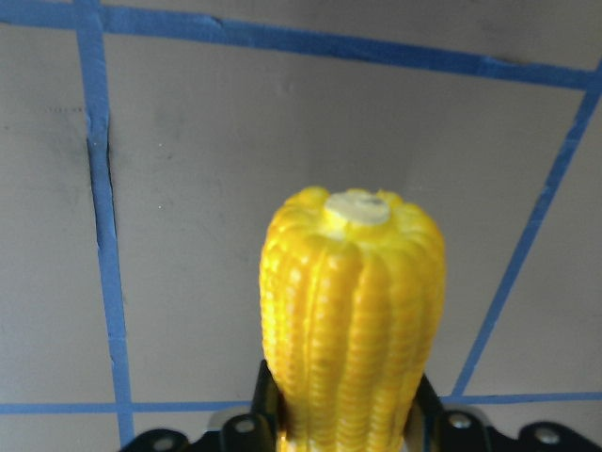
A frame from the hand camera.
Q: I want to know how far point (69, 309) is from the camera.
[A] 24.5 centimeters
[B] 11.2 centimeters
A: A
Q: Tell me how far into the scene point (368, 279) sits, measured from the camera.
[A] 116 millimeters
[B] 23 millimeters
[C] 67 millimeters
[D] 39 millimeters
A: A
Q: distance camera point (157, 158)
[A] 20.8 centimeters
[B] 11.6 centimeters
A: A
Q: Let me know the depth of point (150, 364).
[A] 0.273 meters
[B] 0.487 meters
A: A
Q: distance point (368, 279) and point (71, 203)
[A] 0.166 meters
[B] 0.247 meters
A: A
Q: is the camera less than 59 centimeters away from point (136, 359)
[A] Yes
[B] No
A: A
